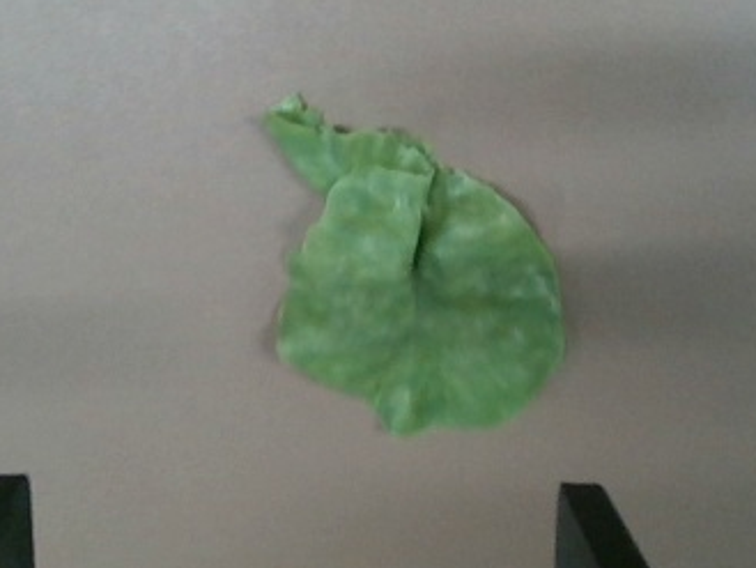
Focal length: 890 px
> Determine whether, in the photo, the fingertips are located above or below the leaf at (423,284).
The fingertips appear below the leaf at (423,284) in the photo.
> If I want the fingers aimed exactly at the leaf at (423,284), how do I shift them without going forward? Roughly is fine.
38 mm right and 10 mm up, then it's aligned.
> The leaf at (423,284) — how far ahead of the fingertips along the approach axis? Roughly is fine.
Around 179 mm to go.
